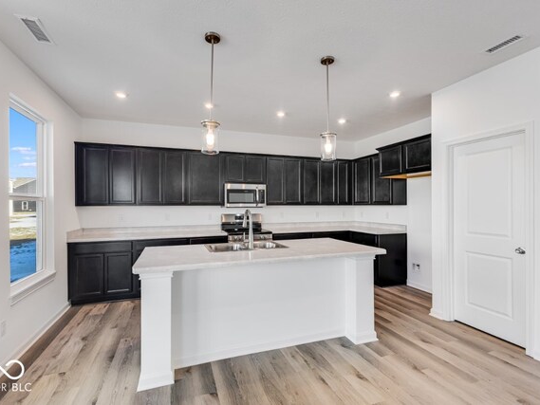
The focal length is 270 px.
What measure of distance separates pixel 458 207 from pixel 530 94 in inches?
50.7

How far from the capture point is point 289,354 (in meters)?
2.55

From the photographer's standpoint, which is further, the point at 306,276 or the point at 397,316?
the point at 397,316

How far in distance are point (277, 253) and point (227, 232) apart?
236 cm

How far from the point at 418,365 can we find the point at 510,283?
139 cm

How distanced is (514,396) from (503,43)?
9.34 ft

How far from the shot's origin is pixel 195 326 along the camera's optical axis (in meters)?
2.38

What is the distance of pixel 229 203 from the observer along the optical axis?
484 centimetres

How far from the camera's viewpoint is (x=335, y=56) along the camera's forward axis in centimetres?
261

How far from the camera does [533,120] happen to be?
2592 mm

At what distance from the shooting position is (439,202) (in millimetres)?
3436

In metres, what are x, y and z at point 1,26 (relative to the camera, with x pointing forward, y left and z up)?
(2.08, 2.13, 1.40)

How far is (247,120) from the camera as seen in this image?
15.0 feet

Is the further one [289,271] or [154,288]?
[289,271]

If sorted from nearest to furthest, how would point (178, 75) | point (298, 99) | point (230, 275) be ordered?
point (230, 275)
point (178, 75)
point (298, 99)

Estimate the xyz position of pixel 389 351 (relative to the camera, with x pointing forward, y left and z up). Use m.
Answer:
(2.62, -1.13, -1.41)

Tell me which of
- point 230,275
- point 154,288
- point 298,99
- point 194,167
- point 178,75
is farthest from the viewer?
point 194,167

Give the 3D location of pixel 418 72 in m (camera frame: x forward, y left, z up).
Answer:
(2.96, -1.59, 1.39)

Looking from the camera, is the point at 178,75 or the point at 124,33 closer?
the point at 124,33

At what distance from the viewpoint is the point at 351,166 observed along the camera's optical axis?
5766mm

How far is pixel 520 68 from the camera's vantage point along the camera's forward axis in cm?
269

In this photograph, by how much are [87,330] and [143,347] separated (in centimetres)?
145

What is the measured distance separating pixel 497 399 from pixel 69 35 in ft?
14.2
